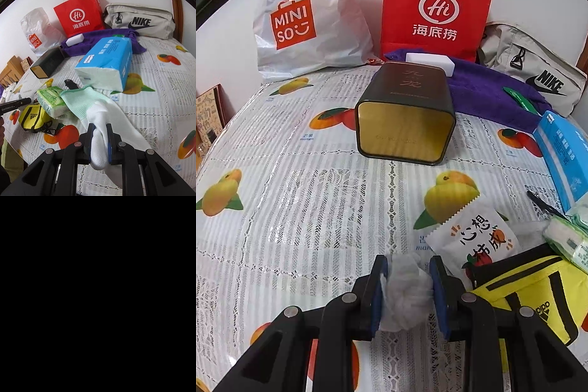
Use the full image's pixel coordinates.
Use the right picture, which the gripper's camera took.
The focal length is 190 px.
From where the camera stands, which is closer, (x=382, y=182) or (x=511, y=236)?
(x=511, y=236)

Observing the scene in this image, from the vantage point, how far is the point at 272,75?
30.0 centimetres

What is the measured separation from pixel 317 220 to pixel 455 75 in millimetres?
386

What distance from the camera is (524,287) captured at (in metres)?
0.097

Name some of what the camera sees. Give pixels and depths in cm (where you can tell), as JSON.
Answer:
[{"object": "beige Nike bag", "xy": [536, 68]}, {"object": "red paper bag", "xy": [436, 21]}, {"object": "white snack sachet", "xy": [477, 236], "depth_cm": 13.2}, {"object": "Miniso plastic bag", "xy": [306, 34]}, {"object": "dark tin", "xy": [407, 119], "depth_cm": 14.5}, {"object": "fruit-print tabletop", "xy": [284, 189], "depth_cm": 16.0}]

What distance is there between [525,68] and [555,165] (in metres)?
0.311

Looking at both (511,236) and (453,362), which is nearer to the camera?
(453,362)

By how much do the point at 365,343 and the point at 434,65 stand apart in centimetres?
38.5

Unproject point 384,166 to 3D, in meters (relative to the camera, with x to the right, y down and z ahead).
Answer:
(-0.007, -0.028, 0.180)

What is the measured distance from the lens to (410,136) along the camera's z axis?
160mm

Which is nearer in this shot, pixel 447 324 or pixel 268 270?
pixel 447 324

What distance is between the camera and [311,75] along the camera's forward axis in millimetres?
313

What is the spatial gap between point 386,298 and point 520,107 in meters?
0.299

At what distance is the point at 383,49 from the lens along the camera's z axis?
349mm

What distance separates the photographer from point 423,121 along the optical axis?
14.5 centimetres

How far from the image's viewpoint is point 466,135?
21.8cm

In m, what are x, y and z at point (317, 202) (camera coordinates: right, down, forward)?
(-0.063, 0.005, 0.154)

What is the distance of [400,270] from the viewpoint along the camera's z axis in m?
0.104
